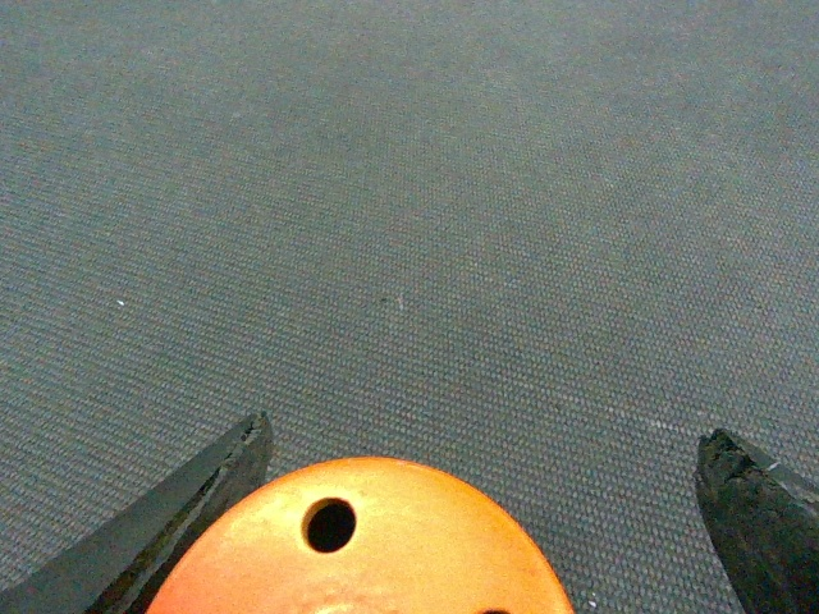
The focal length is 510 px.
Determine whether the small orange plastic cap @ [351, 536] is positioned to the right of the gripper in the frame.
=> No.
